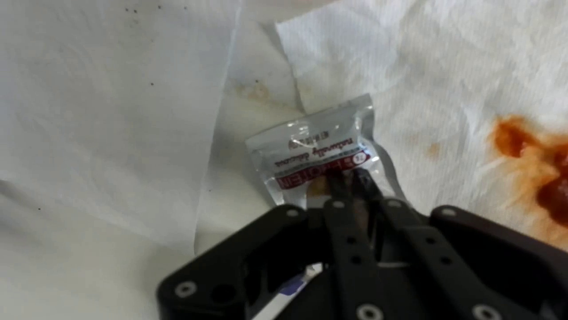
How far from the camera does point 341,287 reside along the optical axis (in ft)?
0.25

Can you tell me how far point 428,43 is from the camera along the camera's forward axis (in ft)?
0.46

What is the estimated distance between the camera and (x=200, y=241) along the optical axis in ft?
0.75

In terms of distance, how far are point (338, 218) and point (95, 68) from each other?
0.511ft

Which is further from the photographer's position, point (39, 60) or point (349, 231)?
point (39, 60)

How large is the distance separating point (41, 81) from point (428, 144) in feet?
0.72

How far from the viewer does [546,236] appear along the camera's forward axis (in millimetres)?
173

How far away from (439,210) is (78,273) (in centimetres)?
29.2

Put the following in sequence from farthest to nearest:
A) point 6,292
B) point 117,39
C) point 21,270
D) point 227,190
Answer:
point 6,292 → point 21,270 → point 227,190 → point 117,39

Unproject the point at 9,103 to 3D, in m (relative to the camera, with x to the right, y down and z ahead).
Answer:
(-0.173, -0.036, 0.204)

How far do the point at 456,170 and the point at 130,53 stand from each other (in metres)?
0.18

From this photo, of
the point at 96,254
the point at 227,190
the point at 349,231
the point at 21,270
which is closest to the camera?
the point at 349,231

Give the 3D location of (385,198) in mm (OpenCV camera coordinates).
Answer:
(42, 16, 138)

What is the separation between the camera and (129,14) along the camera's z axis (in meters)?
0.16

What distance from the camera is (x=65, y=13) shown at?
0.17 meters

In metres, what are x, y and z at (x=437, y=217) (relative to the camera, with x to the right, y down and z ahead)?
(0.058, 0.021, 0.124)

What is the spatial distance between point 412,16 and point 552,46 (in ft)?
0.18

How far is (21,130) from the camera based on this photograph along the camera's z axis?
0.697 ft

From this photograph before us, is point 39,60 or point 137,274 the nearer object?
point 39,60

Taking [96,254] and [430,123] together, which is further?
[96,254]

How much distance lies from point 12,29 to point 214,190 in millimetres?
141

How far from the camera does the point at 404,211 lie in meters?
0.12

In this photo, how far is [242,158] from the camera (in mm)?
190
